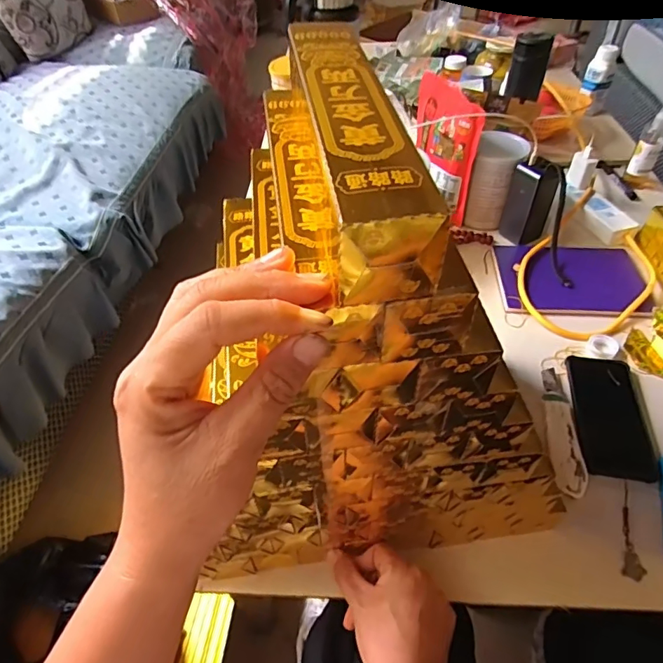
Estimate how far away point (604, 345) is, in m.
0.636
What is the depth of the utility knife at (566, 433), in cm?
55.6
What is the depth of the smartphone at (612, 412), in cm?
56.7
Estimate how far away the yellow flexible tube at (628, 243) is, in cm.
74.0
